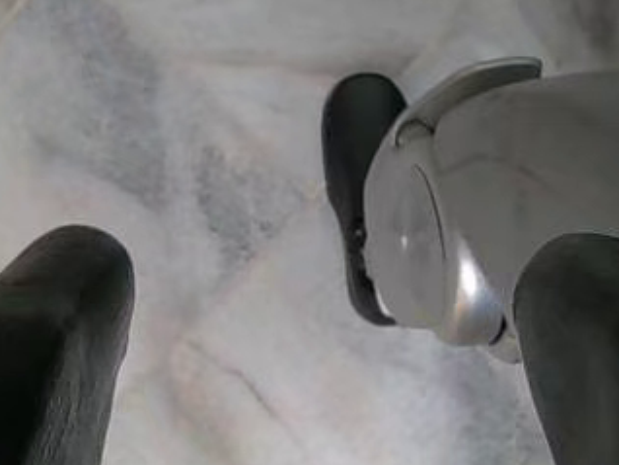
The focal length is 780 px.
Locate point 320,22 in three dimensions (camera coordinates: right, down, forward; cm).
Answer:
(0.7, -15.2, 56.4)

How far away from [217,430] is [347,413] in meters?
0.104

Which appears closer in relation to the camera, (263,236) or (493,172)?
(493,172)

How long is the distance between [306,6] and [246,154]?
115mm

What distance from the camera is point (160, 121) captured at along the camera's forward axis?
0.572 metres

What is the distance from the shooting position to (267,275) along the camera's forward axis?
23.30 inches

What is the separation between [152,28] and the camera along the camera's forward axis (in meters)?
0.560

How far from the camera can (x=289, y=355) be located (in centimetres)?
60.2

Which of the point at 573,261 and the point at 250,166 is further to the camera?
the point at 250,166

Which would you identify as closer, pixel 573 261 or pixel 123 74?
pixel 573 261

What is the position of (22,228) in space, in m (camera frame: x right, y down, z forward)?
(-0.220, -0.003, 0.581)

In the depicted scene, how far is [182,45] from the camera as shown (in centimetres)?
56.3

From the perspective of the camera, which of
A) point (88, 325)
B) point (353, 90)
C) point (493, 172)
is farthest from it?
point (353, 90)

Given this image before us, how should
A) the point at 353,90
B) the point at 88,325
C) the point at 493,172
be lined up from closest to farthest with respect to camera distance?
the point at 88,325, the point at 493,172, the point at 353,90

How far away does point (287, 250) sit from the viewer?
589 mm

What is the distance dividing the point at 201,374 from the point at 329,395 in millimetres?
102

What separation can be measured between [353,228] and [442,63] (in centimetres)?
13.7

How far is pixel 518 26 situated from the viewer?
570mm

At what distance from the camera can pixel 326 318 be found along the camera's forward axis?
0.597 meters

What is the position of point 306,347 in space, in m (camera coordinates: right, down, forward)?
(-0.003, 0.089, 0.601)

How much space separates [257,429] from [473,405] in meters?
0.169

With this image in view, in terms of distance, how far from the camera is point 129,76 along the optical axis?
566 mm

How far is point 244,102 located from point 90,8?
0.428ft
